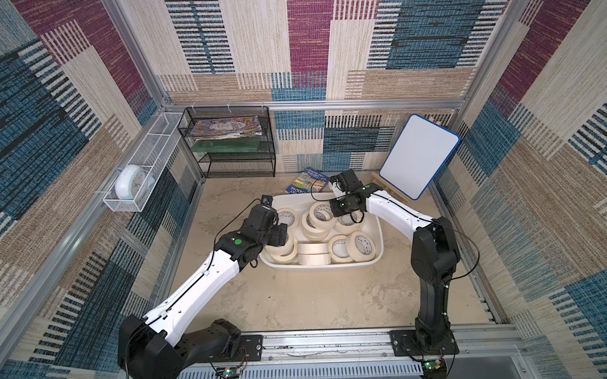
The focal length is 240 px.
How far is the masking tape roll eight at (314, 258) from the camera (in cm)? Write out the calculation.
Actual size ≈ 11.7 cm
Endpoints: (298, 258), (331, 258)
Apparent size = 331 − 298 = 33 px
Distance = focal length × actual size ÷ apparent size = 240 × 11.7 ÷ 33 = 85.1 cm
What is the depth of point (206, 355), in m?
0.566
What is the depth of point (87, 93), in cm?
63.2
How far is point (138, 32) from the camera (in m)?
0.774
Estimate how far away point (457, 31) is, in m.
0.791
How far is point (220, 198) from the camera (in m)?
1.151
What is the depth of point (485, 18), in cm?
76.9
